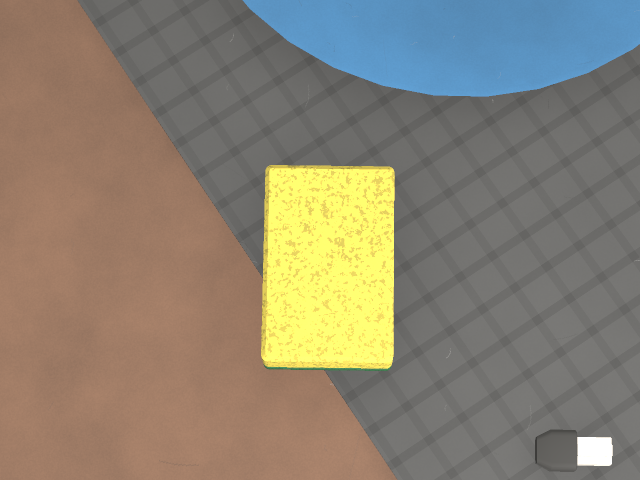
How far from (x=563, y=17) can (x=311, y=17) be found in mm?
115

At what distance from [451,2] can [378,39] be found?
1.60 inches

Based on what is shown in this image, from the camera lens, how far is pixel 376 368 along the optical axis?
0.749m

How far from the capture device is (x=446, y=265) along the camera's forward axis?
0.765m

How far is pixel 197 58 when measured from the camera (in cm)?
78.8

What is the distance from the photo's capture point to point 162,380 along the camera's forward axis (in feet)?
2.482

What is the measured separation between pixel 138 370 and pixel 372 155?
0.143 metres

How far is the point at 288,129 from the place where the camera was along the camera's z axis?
78.0cm

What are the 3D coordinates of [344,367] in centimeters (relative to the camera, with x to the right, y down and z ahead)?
(1.1, 5.6, 74.5)

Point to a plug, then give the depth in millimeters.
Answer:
[571, 451], 734 millimeters

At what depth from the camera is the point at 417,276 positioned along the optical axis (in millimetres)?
764

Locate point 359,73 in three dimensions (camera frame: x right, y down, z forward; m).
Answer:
(0.018, -0.074, 0.764)

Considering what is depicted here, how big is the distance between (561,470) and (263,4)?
9.68 inches

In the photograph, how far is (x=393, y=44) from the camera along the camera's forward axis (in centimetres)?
77.3

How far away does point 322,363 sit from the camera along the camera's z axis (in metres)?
0.735
